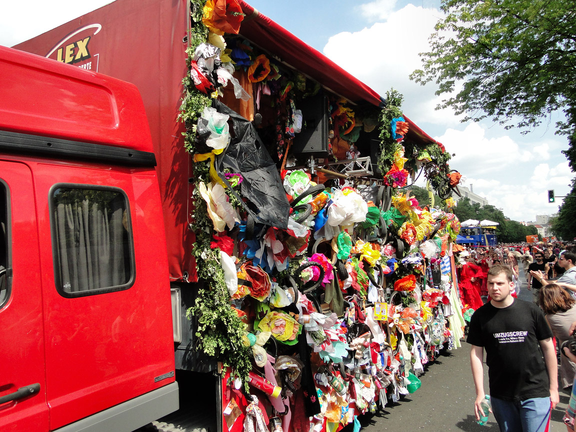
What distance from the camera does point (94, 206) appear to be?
2109 millimetres

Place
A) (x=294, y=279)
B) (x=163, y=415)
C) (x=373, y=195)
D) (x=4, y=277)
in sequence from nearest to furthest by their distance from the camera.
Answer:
(x=4, y=277), (x=163, y=415), (x=294, y=279), (x=373, y=195)

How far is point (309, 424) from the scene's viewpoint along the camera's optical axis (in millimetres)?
3572

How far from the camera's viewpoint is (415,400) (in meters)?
5.56

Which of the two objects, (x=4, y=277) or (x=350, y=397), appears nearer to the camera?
(x=4, y=277)

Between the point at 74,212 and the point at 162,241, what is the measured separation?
0.53m

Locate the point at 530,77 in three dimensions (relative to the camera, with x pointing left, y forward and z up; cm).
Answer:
(-730, 1195, 415)

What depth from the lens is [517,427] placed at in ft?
9.78

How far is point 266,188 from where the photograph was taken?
118 inches

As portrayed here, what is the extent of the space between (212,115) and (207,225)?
0.74 metres

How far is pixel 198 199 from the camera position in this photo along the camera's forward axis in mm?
2688

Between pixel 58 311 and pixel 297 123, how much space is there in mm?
3219

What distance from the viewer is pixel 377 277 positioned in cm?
514

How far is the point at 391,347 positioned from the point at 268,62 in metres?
3.88

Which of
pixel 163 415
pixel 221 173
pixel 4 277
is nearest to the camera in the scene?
pixel 4 277

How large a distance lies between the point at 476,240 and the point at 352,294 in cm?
3218

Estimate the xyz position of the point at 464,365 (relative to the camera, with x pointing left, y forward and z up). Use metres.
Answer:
(-3.21, 7.22, -2.72)

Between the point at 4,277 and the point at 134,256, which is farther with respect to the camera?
the point at 134,256

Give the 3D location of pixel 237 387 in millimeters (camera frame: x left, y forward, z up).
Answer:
(347, 2750, -1187)

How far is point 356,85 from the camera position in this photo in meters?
4.54

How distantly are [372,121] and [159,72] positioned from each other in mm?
3534

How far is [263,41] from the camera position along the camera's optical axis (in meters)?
3.43
